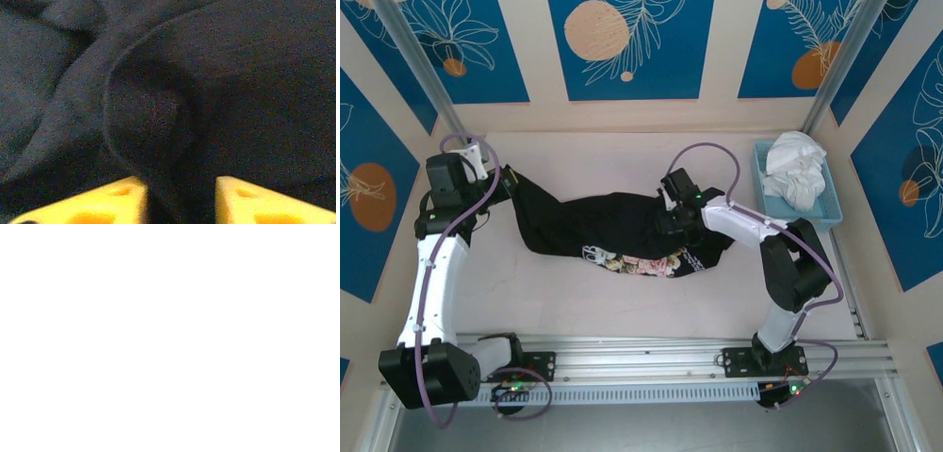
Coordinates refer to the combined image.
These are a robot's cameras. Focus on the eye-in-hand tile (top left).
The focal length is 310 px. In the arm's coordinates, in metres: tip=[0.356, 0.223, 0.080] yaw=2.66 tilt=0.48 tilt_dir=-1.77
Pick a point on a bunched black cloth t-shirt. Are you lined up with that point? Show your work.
Bunched black cloth t-shirt: at (259, 74)
Where the gripper would land: (193, 167)
Error right in the image ≈ 0.025 m
Error up in the image ≈ 0.037 m
Image right, in the arm's axes = (cos(yaw), sin(yaw)) = (cos(2.66), sin(2.66)) = (-0.886, 0.463)
Image up, in the arm's axes = (-sin(yaw), cos(yaw)) = (-0.463, -0.886)
Move = error right × image right + error up × image up = 0.025 × (-0.886, 0.463) + 0.037 × (-0.463, -0.886) = (-0.039, -0.021) m
Goal = tip + move = (0.356, 0.223) + (-0.039, -0.021) = (0.317, 0.202) m
Distance to move = √((-0.039)² + (-0.021)²) = 0.044 m
Lined up (within 0.02 m)? 0.044 ≥ 0.02, so no
